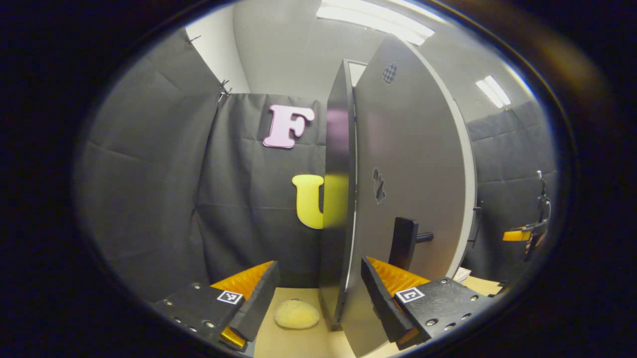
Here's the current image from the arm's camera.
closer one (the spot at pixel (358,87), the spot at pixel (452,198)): The spot at pixel (452,198)
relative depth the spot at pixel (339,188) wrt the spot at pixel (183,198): -12.6 cm
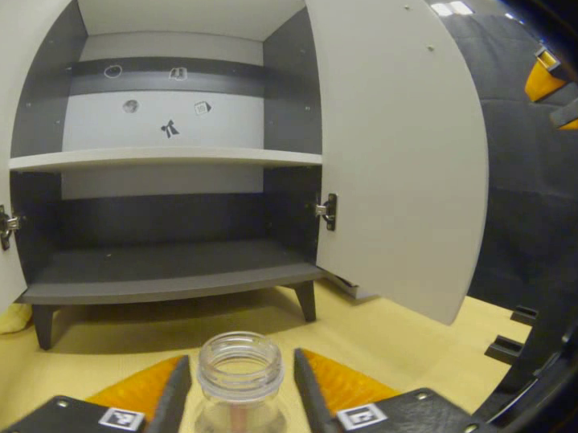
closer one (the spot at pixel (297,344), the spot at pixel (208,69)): The spot at pixel (297,344)
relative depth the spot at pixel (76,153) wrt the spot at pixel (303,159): -18.7 cm
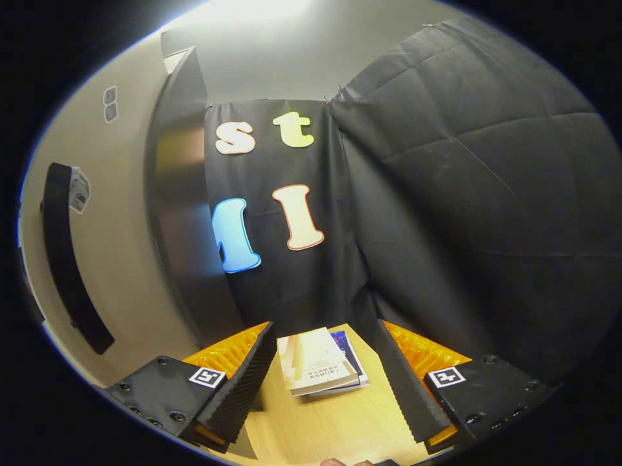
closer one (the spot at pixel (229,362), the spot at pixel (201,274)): The spot at pixel (229,362)
